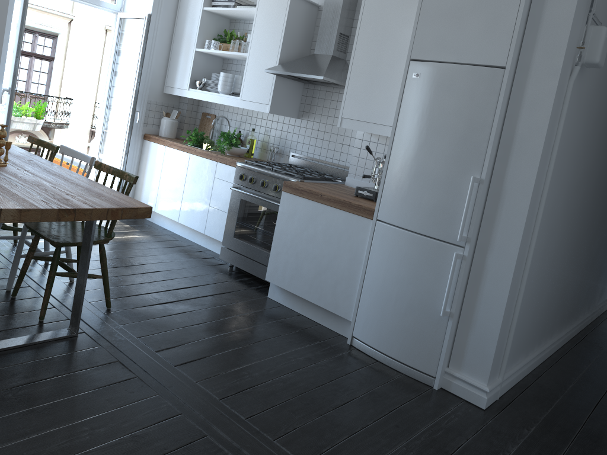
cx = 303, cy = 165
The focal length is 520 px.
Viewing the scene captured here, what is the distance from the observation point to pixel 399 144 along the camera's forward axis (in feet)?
10.3

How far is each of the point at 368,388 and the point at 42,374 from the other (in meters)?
1.59

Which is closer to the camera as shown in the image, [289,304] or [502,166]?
[502,166]

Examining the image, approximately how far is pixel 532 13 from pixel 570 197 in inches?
50.2

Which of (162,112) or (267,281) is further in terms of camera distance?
(162,112)

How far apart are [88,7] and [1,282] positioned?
1135cm

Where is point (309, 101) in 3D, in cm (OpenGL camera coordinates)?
(6, 57, -471)

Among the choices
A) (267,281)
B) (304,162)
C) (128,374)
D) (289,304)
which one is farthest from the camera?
(304,162)

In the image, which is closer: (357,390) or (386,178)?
(357,390)

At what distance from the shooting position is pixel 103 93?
5560 mm

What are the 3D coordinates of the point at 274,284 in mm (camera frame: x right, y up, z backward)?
(-205, -849, -3727)

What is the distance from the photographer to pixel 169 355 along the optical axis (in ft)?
8.90

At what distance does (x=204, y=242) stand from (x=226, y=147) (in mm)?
911

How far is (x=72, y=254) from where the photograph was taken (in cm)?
395

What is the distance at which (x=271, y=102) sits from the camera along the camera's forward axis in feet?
14.8

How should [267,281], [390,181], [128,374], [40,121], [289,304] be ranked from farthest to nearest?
[40,121]
[267,281]
[289,304]
[390,181]
[128,374]

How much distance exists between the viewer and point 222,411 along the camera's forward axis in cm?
231

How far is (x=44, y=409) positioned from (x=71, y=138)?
40.5 feet

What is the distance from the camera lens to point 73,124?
1329 cm

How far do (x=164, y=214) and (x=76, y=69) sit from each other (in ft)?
31.0

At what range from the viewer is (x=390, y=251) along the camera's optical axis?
3122 millimetres

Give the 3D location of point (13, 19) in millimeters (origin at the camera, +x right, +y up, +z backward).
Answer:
(-10007, 5040, -18001)

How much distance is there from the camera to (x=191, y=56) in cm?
523
